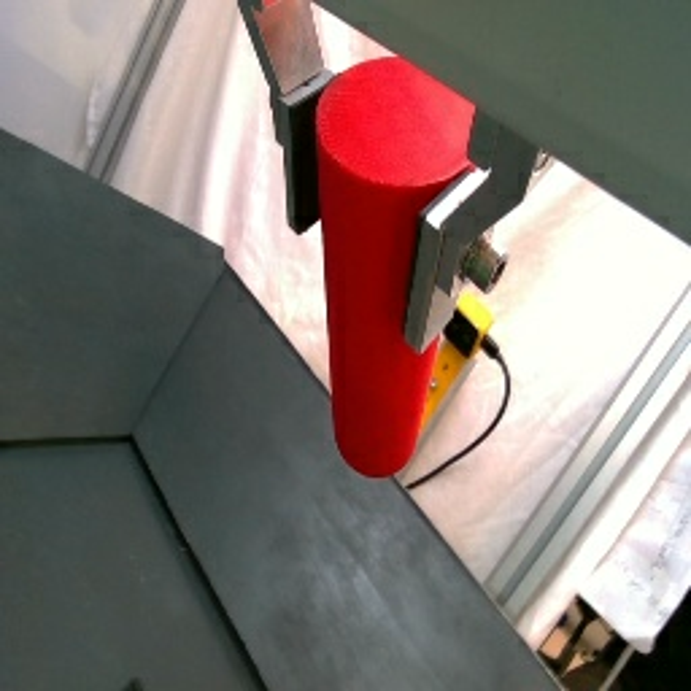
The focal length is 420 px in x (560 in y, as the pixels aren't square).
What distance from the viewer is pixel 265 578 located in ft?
1.35

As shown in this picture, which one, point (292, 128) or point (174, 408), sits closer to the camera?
point (292, 128)

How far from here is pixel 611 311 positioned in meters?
0.49

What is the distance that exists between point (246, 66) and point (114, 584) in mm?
702

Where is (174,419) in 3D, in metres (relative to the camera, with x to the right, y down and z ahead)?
(-0.187, 0.061, 0.483)

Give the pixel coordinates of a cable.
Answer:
[506, 392]

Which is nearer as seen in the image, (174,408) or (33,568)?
(33,568)

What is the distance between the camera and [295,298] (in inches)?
26.78

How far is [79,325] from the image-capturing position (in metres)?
0.42

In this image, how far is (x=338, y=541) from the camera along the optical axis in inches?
17.18

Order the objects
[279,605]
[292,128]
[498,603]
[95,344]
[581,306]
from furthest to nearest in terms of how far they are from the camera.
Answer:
[581,306], [498,603], [95,344], [279,605], [292,128]

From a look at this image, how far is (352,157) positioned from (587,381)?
1.536 feet

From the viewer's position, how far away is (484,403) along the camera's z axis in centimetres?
54.1

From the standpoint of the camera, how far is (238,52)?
79.9 cm

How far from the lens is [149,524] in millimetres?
417

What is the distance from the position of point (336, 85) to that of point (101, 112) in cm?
94.2

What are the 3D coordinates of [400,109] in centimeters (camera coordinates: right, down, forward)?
(2.0, -5.6, 13.1)

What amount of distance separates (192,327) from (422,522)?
1.103 feet
